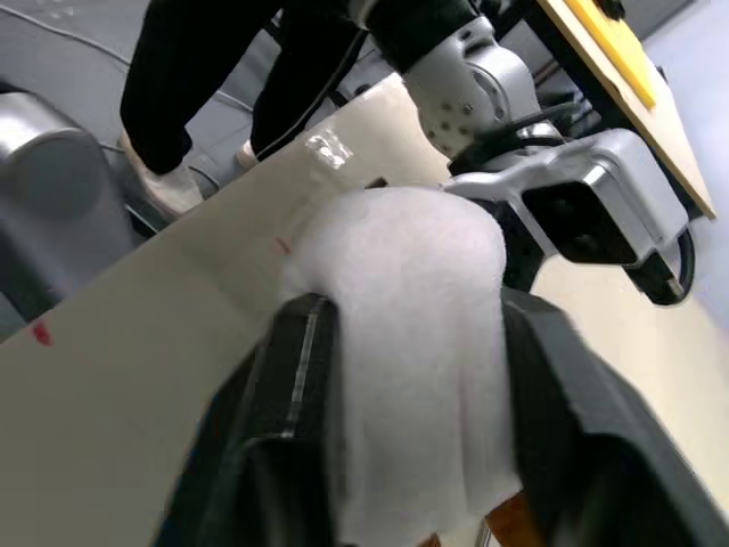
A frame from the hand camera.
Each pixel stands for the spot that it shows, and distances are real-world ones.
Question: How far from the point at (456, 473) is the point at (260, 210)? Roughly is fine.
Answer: ~20 centimeters

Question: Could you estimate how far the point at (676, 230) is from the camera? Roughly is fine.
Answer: ~14 centimeters

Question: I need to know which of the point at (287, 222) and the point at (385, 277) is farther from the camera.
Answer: The point at (287, 222)

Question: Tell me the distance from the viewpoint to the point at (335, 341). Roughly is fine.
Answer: ~7 centimeters

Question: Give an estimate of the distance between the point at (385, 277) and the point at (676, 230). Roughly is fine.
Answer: ~12 centimeters

